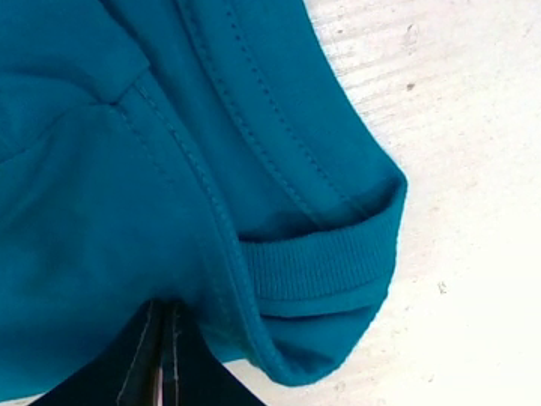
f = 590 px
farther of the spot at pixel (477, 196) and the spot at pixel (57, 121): spot at pixel (477, 196)
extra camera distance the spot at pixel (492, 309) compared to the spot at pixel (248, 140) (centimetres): 4.1
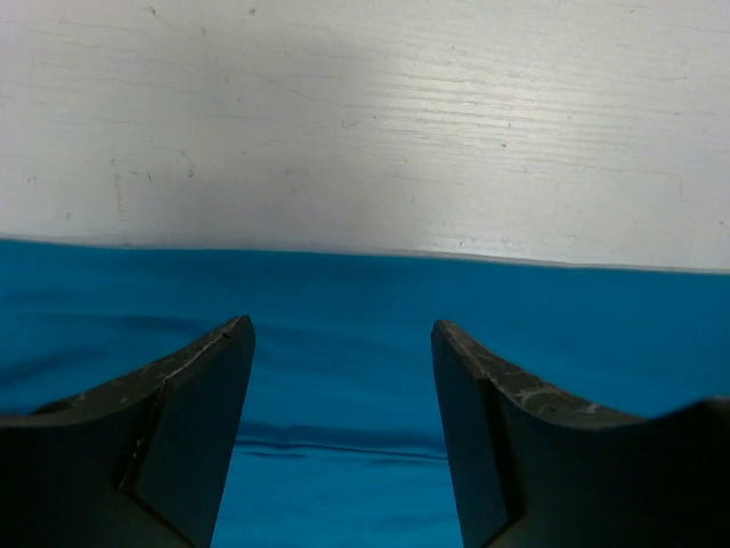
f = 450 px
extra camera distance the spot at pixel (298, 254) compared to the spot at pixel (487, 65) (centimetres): 2.7
